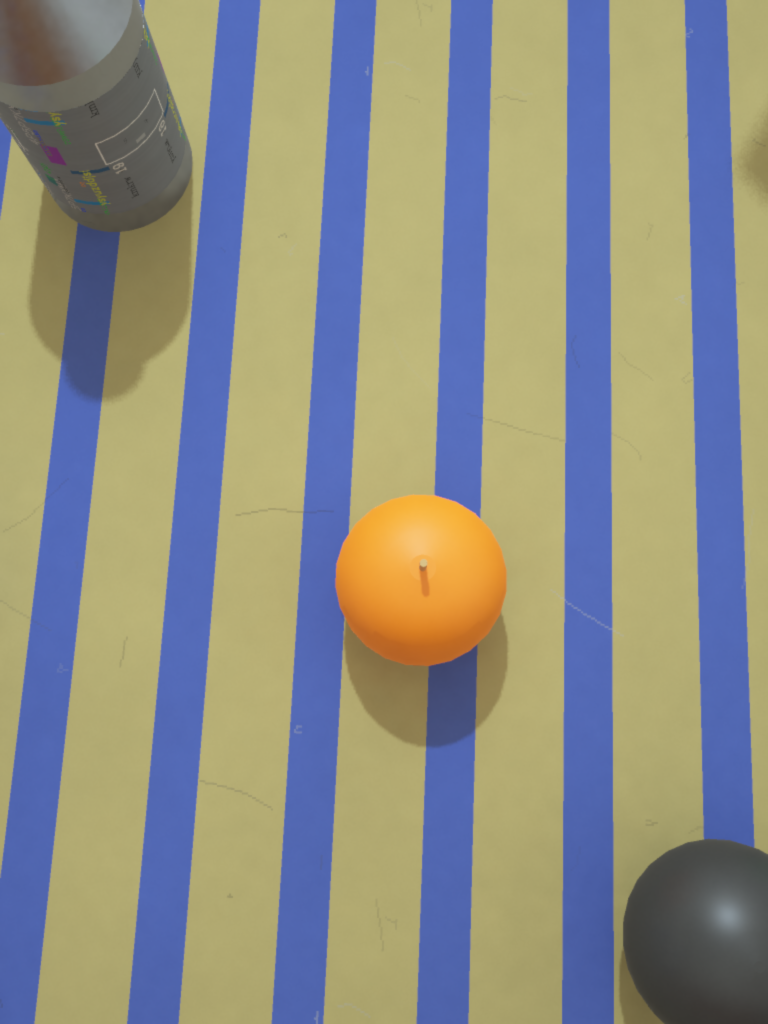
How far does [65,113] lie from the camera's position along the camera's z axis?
0.333 meters

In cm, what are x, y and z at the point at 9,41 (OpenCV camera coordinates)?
(-11.8, -14.8, 30.8)

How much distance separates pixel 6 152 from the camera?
42.1 cm

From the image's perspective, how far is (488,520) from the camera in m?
0.385

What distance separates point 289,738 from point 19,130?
0.241 metres

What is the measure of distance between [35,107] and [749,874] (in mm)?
341

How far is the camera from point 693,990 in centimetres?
29.5

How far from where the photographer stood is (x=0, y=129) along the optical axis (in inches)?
16.68

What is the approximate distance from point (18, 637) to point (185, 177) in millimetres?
200

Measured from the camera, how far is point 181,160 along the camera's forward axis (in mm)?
402

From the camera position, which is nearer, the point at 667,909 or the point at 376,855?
the point at 667,909

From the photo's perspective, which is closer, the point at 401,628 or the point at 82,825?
the point at 401,628

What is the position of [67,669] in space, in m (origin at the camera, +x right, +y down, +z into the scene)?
(-0.121, 0.060, 0.375)

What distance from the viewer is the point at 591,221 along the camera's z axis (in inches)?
16.19

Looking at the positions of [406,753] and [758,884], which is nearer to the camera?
[758,884]

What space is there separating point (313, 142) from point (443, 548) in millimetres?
201

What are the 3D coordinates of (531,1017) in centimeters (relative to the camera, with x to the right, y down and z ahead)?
(5.2, 17.9, 34.8)

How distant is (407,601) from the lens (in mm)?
324

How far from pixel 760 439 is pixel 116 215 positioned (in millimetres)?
275

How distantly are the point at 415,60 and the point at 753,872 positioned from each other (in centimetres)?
34.8

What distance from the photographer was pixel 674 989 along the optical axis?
300mm
